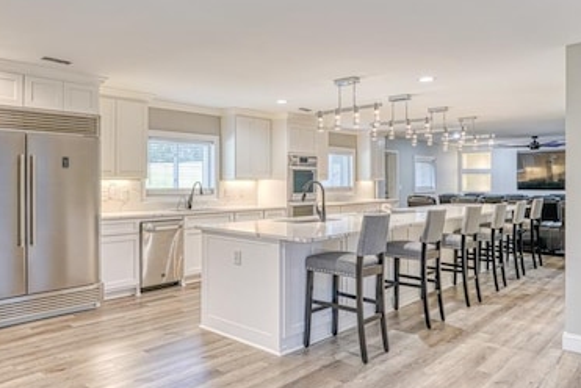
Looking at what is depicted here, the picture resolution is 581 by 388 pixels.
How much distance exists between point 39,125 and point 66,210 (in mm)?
813

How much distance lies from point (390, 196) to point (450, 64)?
7.03m

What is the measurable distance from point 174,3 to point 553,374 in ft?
11.0

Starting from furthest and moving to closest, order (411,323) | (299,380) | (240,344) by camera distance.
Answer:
1. (411,323)
2. (240,344)
3. (299,380)

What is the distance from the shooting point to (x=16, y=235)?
13.1 ft

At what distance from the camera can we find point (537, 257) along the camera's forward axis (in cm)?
798

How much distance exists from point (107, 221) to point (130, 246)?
16.3 inches

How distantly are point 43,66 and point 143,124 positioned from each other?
152 centimetres

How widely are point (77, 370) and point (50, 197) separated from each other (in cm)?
178

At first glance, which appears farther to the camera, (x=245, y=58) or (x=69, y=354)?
(x=245, y=58)

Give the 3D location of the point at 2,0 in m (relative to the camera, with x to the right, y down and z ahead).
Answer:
(-1.65, -1.11, 2.59)

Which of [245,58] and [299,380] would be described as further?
[245,58]

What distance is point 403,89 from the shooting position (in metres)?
5.51

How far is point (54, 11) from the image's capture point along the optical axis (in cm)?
279

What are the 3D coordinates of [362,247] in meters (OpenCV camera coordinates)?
(0.48, 0.37, 3.45)

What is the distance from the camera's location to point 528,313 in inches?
191

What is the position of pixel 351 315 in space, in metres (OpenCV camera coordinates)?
(0.50, 1.03, 4.22)

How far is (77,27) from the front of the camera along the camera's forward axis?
10.1ft

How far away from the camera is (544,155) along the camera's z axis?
12.3 meters

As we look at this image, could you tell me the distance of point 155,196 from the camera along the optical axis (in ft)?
19.8

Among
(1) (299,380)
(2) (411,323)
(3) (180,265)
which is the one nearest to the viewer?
(1) (299,380)

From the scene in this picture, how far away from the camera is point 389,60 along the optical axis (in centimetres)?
419

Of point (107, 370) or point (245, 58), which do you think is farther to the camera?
point (245, 58)
